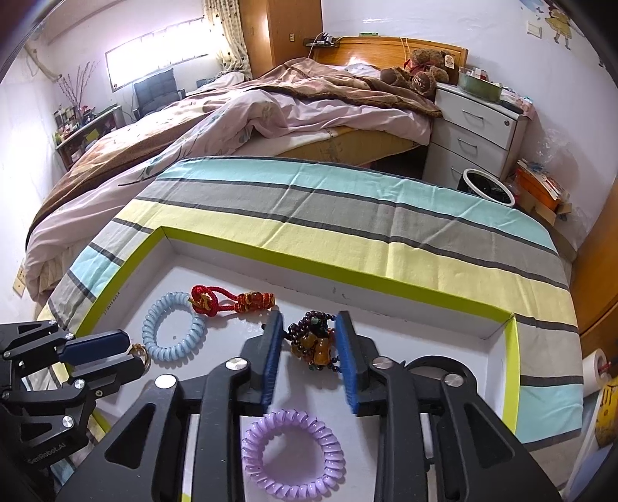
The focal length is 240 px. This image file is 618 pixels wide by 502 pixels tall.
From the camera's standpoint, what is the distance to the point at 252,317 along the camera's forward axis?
0.498 feet

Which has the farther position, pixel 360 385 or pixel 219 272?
pixel 219 272

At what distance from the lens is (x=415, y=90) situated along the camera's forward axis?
2.669 ft

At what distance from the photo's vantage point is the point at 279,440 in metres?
0.100

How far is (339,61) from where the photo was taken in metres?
1.469

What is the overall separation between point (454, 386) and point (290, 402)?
0.088m

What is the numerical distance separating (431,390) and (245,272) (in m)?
0.144

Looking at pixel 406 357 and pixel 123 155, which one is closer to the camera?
pixel 406 357

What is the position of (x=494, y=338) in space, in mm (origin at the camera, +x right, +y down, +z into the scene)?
(123, 52, 114)

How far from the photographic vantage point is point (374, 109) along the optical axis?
728mm

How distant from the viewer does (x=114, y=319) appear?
144 mm

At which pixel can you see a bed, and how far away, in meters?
(231, 115), 0.516 meters

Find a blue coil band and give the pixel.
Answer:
(173, 331)

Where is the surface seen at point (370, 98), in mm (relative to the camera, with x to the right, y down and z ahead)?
(254, -643, 770)

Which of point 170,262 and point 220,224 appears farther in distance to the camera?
point 220,224

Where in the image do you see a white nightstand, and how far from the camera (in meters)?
[475,131], 0.694 meters

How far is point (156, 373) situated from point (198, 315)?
54 millimetres

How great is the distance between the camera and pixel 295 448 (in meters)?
0.096

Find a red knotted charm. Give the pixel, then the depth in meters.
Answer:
[228,301], 0.160 meters

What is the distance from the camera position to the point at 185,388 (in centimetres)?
6.8

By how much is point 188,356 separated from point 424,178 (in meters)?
1.258

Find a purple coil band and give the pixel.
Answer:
[293,452]

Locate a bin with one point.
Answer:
(486,185)
